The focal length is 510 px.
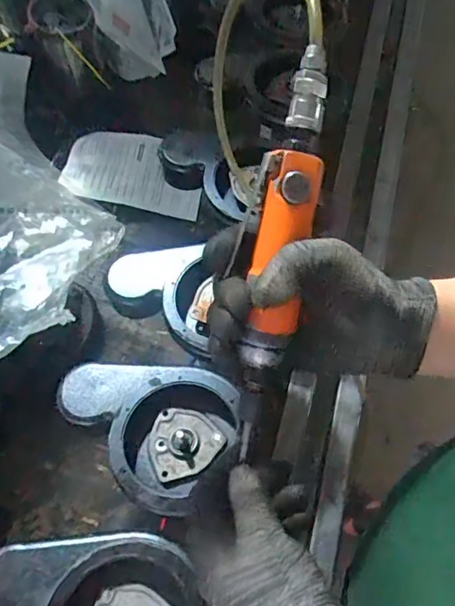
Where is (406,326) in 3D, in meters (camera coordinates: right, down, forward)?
(0.123, 0.016, 0.339)

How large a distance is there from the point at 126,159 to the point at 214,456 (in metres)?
0.543

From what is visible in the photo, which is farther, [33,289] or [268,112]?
[268,112]

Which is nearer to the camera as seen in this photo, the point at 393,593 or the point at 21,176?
the point at 393,593

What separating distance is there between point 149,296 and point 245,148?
25.7cm

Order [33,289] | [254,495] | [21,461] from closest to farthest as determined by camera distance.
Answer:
[254,495] → [33,289] → [21,461]

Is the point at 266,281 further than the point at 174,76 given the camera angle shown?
No

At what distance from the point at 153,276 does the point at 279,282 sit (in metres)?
0.286

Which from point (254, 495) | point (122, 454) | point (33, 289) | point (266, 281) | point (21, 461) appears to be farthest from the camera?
point (21, 461)

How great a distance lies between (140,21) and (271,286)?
2.534 ft

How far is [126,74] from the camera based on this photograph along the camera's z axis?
933 mm

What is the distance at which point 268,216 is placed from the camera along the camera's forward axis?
1.068ft

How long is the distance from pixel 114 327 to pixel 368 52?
2.193ft

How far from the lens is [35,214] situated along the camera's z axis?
0.584 m

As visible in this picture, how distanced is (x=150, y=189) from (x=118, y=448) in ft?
1.537

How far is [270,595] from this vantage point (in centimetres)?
28.6

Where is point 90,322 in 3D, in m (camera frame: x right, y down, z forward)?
(-0.185, 0.028, 0.719)

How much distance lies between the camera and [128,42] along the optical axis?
2.969 ft

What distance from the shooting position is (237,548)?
30.7 cm

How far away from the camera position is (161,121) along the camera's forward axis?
0.990 meters

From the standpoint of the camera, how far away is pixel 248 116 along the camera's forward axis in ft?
2.148

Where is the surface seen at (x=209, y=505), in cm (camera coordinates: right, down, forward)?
(-1.6, 18.1, 45.3)

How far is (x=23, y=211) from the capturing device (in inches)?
22.78
